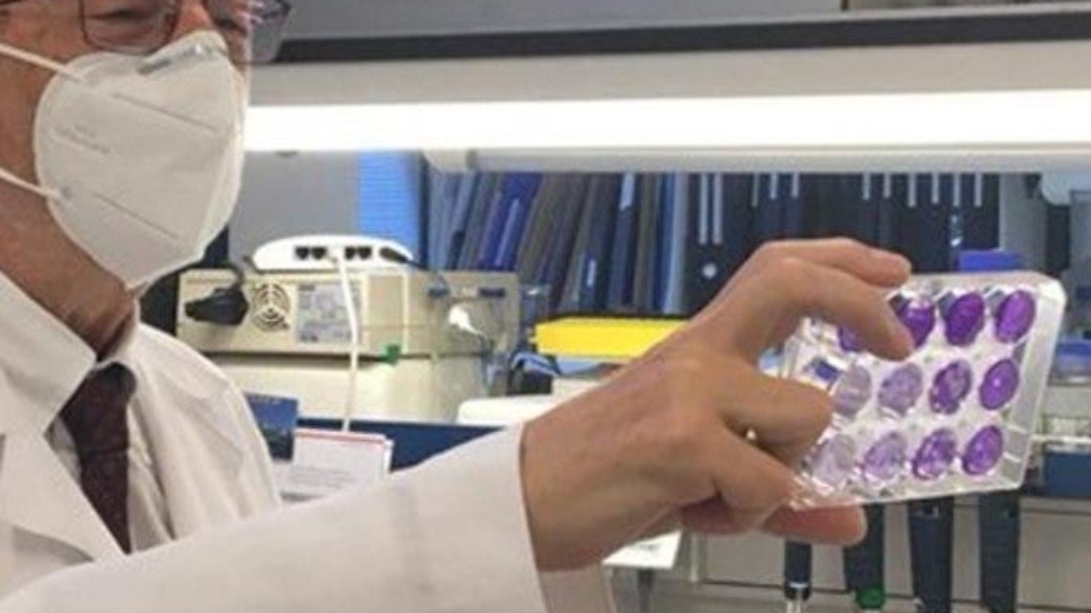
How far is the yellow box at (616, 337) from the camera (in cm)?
189.4
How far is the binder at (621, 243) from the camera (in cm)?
205.9
